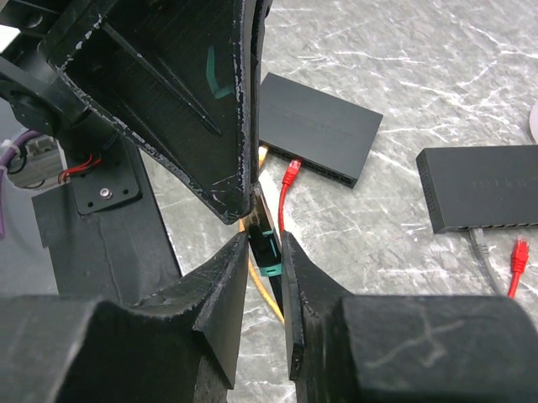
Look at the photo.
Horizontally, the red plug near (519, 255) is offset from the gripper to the right.
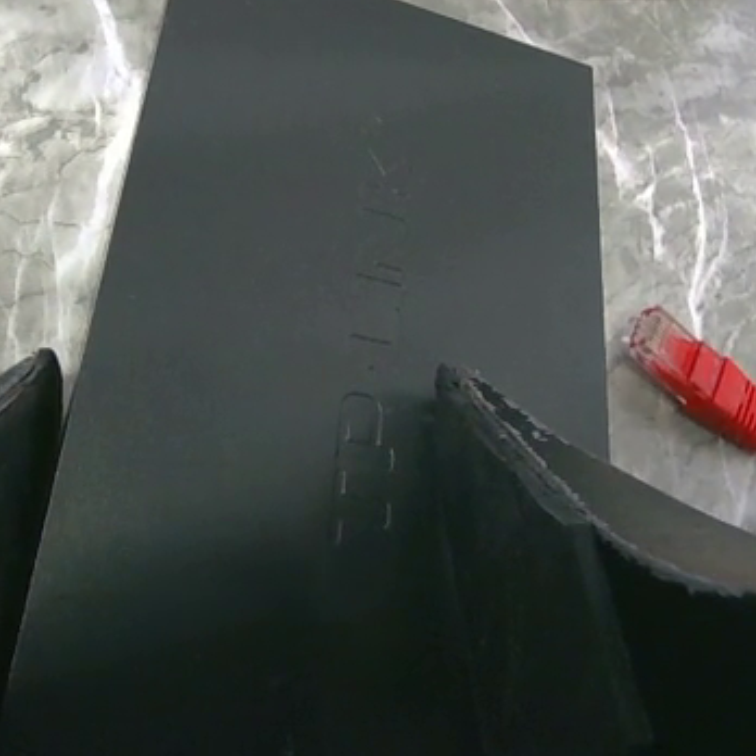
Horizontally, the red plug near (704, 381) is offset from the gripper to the right.
